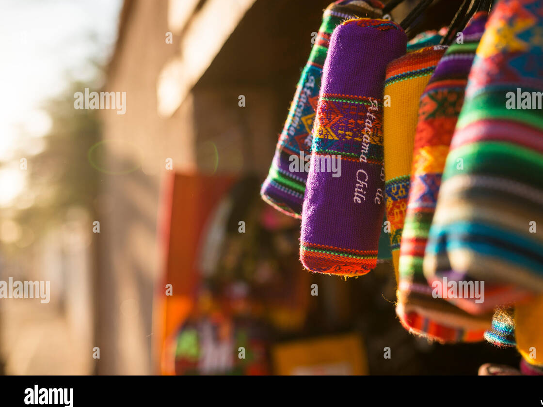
Length of the hanging woven textile roll at column 426, row 190 (longest side) (m)? Tell me briefly. close to 0.115 m
So how far away from us is the hanging woven textile roll at column 426, row 190 in this picture (m)? Tell me briefly. 0.235 m, roughly.
